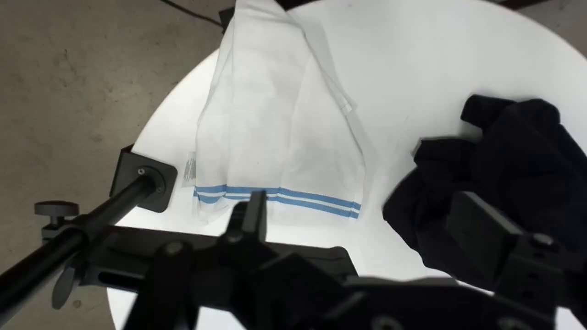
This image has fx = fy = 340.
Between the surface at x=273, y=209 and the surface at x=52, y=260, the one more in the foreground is the surface at x=52, y=260.
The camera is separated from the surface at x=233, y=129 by 453 mm.
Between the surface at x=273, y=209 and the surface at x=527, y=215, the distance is 322 mm.
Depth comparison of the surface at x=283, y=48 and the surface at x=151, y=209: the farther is the surface at x=151, y=209.
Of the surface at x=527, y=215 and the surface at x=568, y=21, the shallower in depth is the surface at x=527, y=215.
